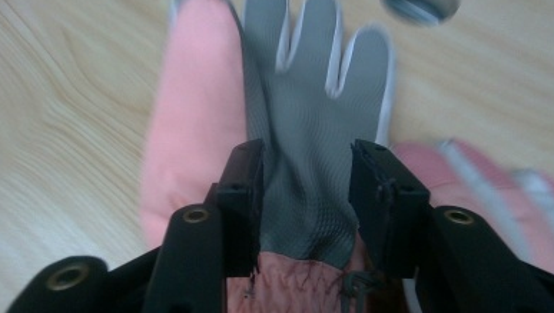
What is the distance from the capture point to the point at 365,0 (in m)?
0.20

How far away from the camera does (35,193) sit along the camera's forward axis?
15.4 centimetres

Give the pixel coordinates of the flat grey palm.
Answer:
[304, 89]

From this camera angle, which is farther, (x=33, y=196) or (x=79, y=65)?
(x=79, y=65)

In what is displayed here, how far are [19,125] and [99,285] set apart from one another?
0.542ft

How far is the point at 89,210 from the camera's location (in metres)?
0.15

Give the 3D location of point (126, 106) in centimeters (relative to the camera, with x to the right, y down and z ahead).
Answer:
(-8.4, -2.8, 17.2)

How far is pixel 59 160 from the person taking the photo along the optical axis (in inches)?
6.32

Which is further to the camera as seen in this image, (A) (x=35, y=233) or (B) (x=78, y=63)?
(B) (x=78, y=63)

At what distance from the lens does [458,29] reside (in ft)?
0.61

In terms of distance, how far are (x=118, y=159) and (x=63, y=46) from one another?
0.303ft

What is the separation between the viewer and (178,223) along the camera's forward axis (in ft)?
0.22

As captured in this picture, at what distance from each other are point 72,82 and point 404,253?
0.20 metres

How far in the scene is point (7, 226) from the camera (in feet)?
0.48

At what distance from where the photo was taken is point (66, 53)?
0.19 meters

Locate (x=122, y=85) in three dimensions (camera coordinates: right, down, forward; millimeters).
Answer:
(-89, -41, 178)

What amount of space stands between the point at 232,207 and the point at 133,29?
174 millimetres

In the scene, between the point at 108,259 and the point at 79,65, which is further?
the point at 79,65
